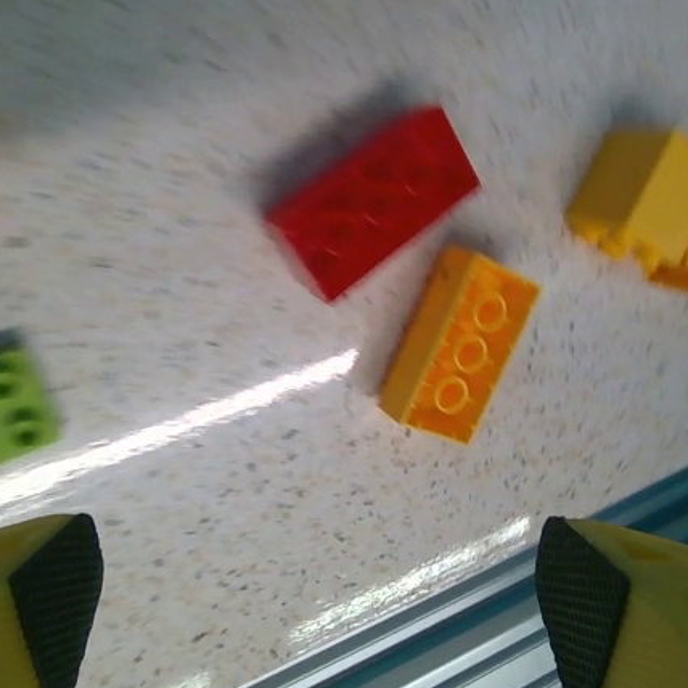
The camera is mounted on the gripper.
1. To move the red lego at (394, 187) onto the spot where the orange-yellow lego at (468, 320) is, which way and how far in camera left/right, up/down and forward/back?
2.8 cm right, 4.1 cm down, 2.2 cm forward
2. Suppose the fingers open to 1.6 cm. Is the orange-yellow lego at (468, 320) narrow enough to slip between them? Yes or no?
No
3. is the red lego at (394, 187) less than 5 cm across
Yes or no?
Yes
